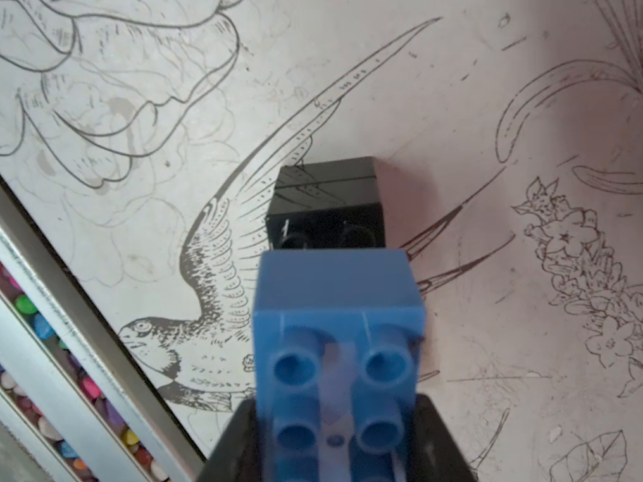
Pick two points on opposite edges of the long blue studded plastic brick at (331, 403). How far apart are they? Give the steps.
Real size: about 3.0 cm
Edge pixels: (257, 405), (413, 402)
Apparent size = sqrt((413 - 257)^2 + (405 - 402)^2) = 156 px
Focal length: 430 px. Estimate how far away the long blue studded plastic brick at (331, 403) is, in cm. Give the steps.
Distance from the camera = focal length * real size / apparent size = 430 * 3.0 / 156 = 8.3 cm
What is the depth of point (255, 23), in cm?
13.4
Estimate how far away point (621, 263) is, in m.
0.161
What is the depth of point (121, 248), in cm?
15.9
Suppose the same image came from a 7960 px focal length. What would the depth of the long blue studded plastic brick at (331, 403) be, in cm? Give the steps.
Distance from the camera = focal length * real size / apparent size = 7960 * 3.0 / 156 = 153.1 cm
